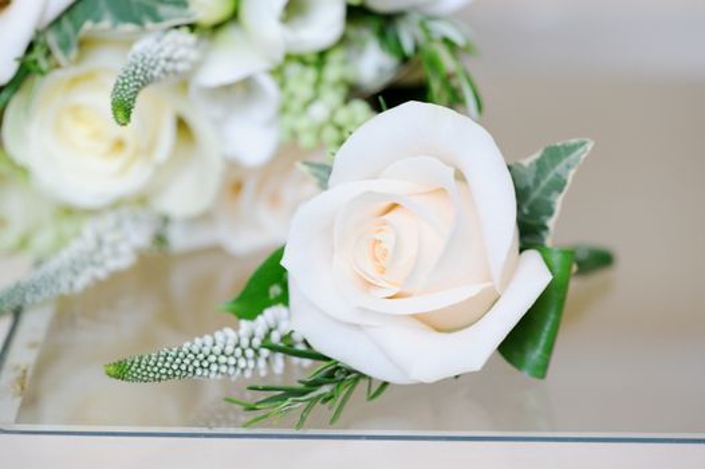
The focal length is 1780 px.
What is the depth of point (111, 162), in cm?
44.8
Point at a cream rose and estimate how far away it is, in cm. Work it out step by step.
Location: (412, 251)
Edge pixels: (385, 379), (438, 106)
Span in pixels = sqrt((438 - 385)**2 + (379 - 106)**2) = 278 px
True span ~ 5.6 cm
Depth = focal length * true span / span in pixels = 1780 * 5.6 / 278 = 35.9 cm
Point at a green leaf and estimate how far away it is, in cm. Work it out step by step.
Location: (540, 319)
Edge pixels: (523, 371), (566, 249)
Span in pixels = sqrt((566 - 523)**2 + (371 - 249)**2) = 129 px
True span ~ 2.7 cm
Depth = focal length * true span / span in pixels = 1780 * 2.7 / 129 = 37.3 cm
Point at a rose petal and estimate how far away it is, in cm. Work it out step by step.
Location: (465, 339)
Edge pixels: (374, 375), (550, 280)
Span in pixels = sqrt((550 - 374)**2 + (375 - 280)**2) = 200 px
True span ~ 3.9 cm
Depth = focal length * true span / span in pixels = 1780 * 3.9 / 200 = 34.7 cm
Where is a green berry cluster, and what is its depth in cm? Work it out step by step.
Location: (319, 99)
Edge pixels: (314, 54), (329, 150)
Span in pixels = sqrt((329 - 314)**2 + (150 - 54)**2) = 97 px
True span ~ 2.4 cm
Depth = focal length * true span / span in pixels = 1780 * 2.4 / 97 = 44.0 cm
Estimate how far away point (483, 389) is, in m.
0.386
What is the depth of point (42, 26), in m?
0.420
